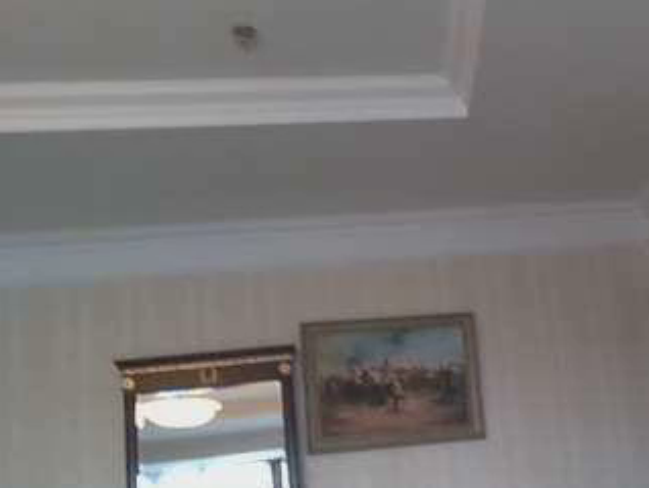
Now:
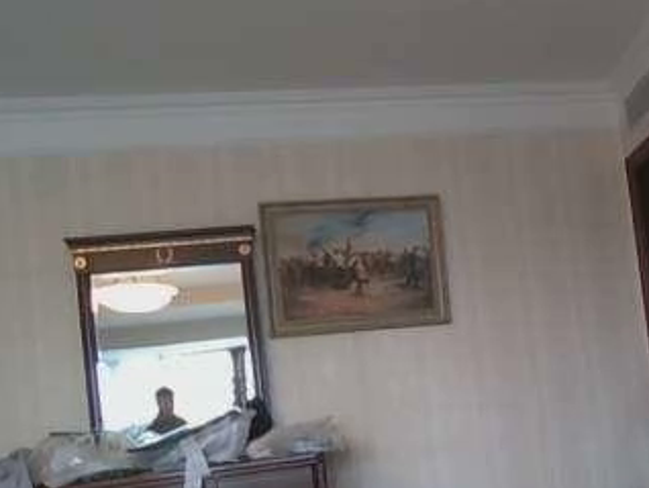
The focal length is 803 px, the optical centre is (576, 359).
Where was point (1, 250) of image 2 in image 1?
[54, 372]
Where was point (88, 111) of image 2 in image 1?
[144, 240]
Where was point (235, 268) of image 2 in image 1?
[276, 386]
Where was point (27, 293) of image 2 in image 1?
[76, 413]
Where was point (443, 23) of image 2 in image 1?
[479, 152]
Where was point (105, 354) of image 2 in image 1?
[147, 467]
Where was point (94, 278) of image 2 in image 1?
[140, 397]
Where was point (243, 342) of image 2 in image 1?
[282, 455]
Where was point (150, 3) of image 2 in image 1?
[205, 142]
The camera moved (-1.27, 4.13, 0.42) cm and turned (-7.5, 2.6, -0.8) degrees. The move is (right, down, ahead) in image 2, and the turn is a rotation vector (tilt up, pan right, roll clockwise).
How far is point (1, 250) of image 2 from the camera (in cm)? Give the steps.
Same point in image 1: (54, 372)
Lens distortion: too large to triangulate
Depth by eye ≈ 330.0 cm
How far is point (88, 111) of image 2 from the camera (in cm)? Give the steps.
Same point in image 1: (144, 240)
Lens distortion: too large to triangulate
Depth by eye ≈ 342.6 cm
